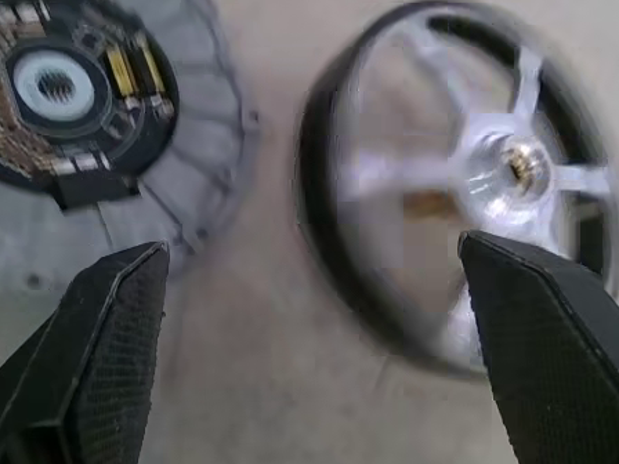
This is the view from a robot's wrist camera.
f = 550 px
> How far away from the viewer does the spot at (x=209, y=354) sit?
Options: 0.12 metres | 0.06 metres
0.12 metres
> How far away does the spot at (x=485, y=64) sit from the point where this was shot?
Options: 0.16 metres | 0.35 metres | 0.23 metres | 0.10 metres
0.16 metres
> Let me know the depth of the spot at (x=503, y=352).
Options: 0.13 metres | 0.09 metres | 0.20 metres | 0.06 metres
0.09 metres
